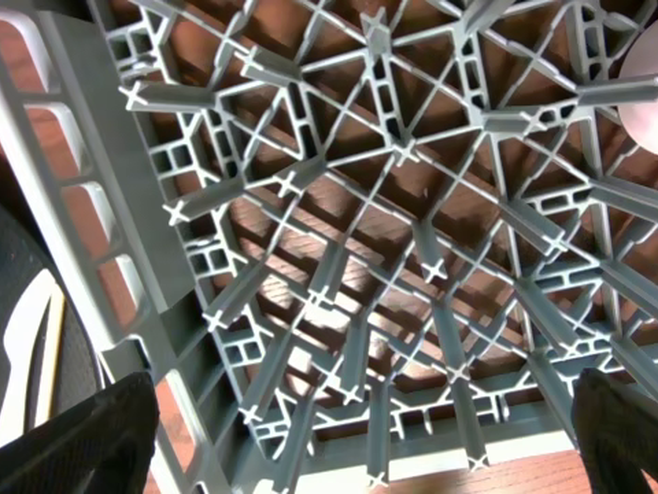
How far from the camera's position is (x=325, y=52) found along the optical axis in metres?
0.257

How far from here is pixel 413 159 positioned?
0.259 metres

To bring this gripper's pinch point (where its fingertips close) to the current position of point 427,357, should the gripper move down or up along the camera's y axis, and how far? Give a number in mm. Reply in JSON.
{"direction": "down", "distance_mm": 39}

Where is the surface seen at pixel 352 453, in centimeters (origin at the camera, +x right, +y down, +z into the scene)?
(1.8, 14.8, 31.9)

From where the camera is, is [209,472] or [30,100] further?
[209,472]

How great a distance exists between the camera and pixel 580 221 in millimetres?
261

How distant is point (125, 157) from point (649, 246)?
32.0 centimetres

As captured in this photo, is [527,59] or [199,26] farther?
[199,26]

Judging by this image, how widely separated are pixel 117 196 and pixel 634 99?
0.255 m

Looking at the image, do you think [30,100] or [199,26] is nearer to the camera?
[30,100]

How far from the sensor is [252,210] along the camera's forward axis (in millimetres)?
297

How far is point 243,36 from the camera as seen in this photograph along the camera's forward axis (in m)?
0.262

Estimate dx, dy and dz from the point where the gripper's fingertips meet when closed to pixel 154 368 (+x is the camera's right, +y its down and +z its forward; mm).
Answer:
(-100, 30, 151)

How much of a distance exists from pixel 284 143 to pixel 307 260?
7.9 cm

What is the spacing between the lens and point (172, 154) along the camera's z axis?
275 millimetres

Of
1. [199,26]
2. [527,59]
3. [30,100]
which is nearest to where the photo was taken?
[30,100]

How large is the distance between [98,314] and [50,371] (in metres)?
0.167

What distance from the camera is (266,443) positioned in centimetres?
33.2

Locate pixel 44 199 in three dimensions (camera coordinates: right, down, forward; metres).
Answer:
(-0.123, -0.021, 0.203)

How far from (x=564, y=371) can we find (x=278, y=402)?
196 mm

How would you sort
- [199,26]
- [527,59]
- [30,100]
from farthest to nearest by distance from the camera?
1. [199,26]
2. [527,59]
3. [30,100]

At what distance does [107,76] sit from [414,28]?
0.572 feet

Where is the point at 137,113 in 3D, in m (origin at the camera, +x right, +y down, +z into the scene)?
(-0.113, -0.080, 0.274)

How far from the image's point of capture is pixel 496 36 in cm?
23.4

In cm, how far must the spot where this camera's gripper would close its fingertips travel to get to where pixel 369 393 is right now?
23.9

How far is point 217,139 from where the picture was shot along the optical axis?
0.885 ft

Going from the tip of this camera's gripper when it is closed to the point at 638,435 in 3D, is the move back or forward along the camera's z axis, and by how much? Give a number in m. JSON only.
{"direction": "back", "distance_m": 0.025}
